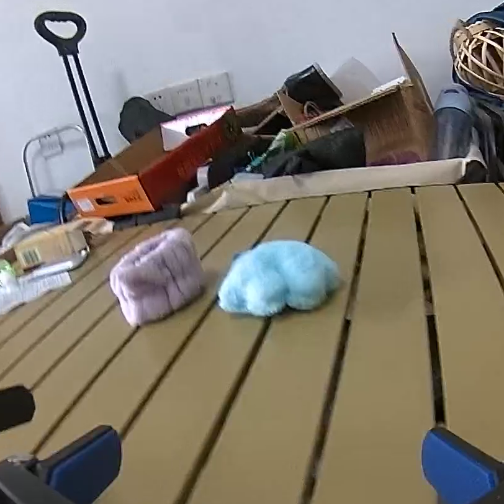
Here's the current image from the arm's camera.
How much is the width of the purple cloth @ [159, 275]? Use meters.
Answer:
0.082 m
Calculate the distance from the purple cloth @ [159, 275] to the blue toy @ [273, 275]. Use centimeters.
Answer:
10.4 cm
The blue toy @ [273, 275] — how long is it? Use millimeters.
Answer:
93 mm
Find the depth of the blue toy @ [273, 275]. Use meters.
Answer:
0.344 m
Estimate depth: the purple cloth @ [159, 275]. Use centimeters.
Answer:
38.3 cm
